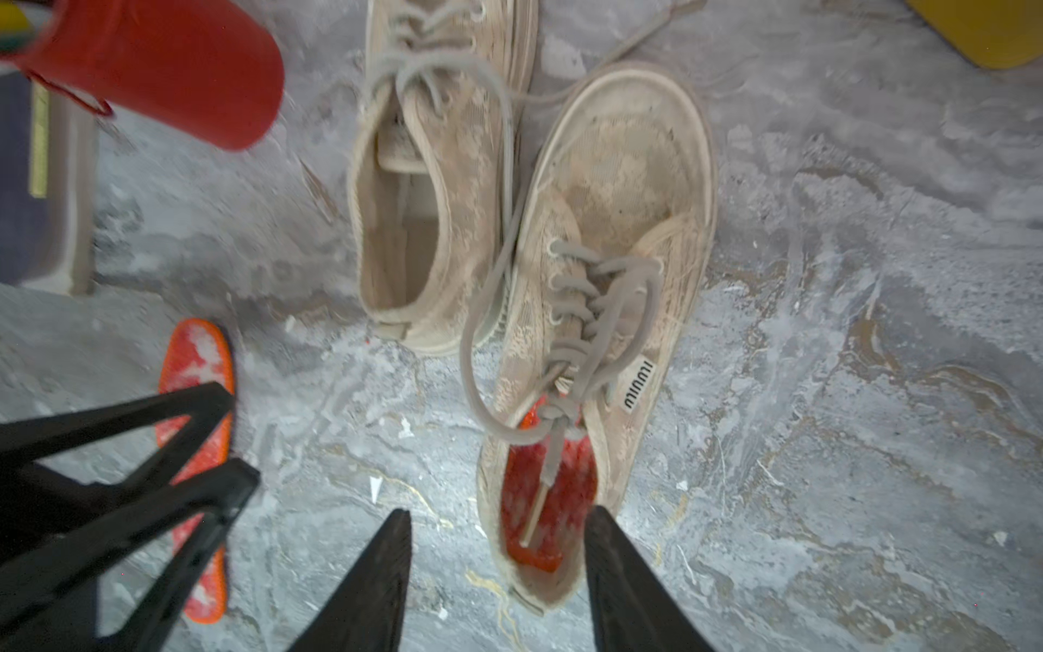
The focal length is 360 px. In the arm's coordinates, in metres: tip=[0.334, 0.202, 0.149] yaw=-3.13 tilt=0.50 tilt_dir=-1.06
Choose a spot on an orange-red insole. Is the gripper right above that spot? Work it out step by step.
Orange-red insole: pixel (558, 490)
Spot straight below the gripper: (540, 445)
Gap right in the picture ≈ 0.007 m
Gap up in the picture ≈ -0.023 m
Picture right, in the arm's axes = (cos(yaw), sin(yaw)) = (cos(-3.13), sin(-3.13)) = (-1.000, -0.012)
Picture up, in the arm's axes = (-sin(yaw), cos(yaw)) = (0.012, -1.000)
Move = gap right * picture right + gap up * picture up = 0.007 * (-1.000, -0.012) + (-0.023) * (0.012, -1.000) = (-0.007, 0.023) m
Goal = tip + move = (0.334, 0.202) + (-0.007, 0.023) = (0.327, 0.225) m
Distance to move = sqrt((-0.007)^2 + 0.023^2) = 0.024 m
Lined up (within 0.02 m)? 0.024 >= 0.02, so no
